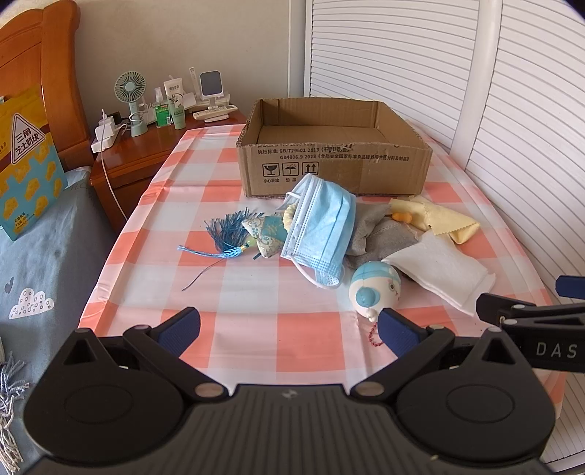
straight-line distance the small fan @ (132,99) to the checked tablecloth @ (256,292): 0.755 metres.
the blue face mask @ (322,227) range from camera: 0.261 metres.
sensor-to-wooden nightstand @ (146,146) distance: 0.630 metres.
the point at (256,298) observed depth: 0.251 metres.
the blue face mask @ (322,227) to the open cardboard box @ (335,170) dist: 0.103 metres.
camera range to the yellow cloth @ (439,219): 0.287 metres.
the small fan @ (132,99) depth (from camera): 0.631 metres.
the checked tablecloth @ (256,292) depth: 0.254 metres.
